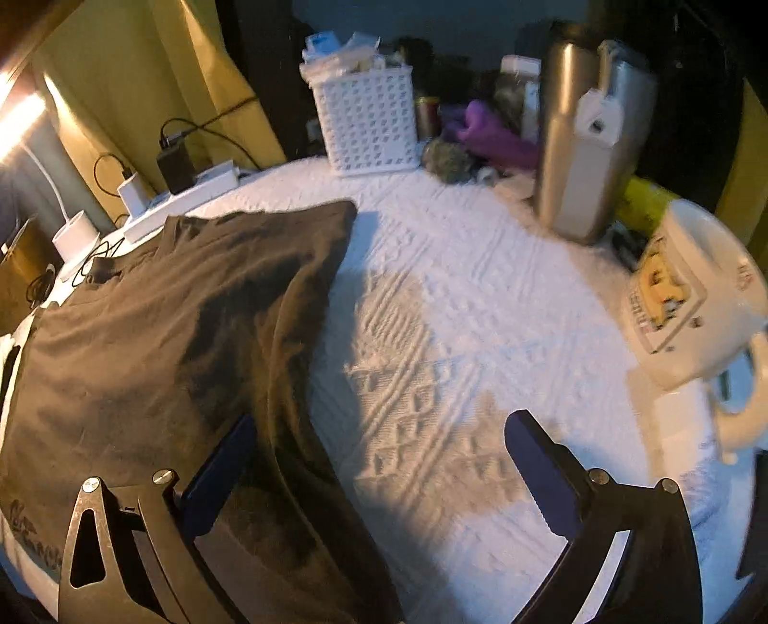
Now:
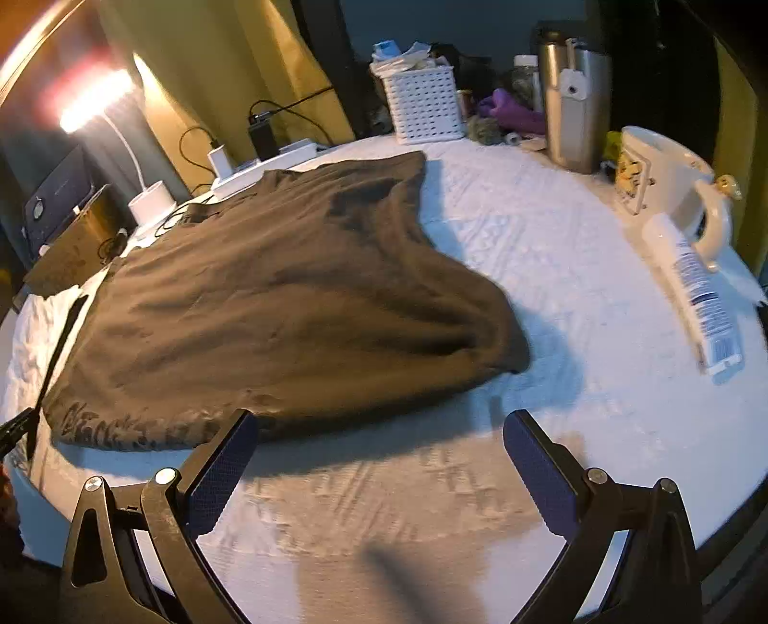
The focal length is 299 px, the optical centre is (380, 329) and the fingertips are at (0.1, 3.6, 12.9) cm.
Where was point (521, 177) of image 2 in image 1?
[490, 259]
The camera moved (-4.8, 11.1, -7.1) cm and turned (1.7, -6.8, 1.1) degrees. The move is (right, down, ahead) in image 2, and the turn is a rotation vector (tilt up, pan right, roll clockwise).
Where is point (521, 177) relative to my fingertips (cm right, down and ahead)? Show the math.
Same point in image 1: (490, 259)
Lens distortion: too large to triangulate
Depth by eye ≈ 25.2 cm
Right of the camera ≈ 14.4 cm
Down from the camera ≈ -15.5 cm
Offset = (right, down, depth) − fingertips = (14.4, -15.5, 25.2) − (0.1, 3.6, 12.9) = (14.3, -19.1, 12.3) cm
Would closing now pinch that exact spot? no
